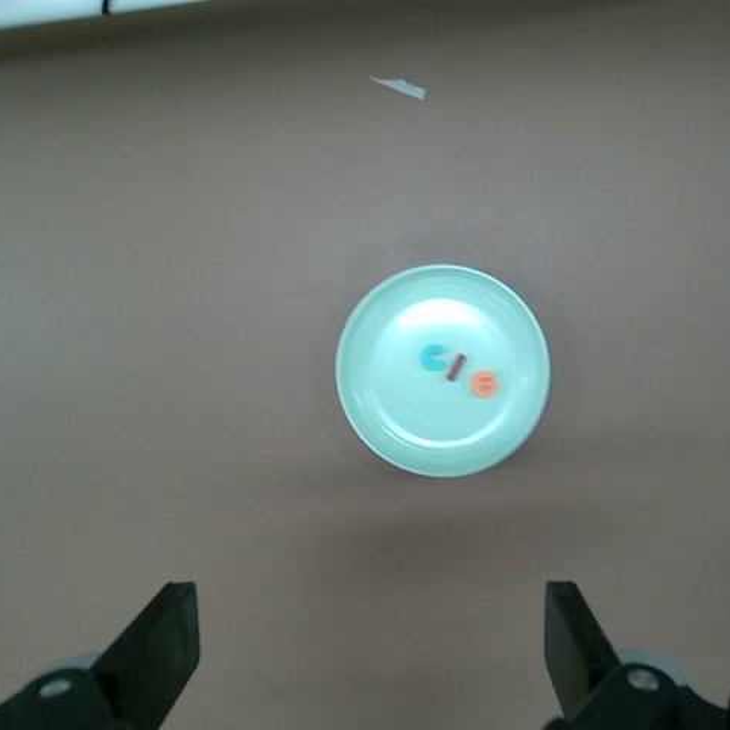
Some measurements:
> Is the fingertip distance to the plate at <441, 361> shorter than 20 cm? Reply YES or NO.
NO
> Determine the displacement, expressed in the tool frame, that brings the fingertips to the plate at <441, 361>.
right by 3.9 cm, up by 3.7 cm, forward by 40.4 cm
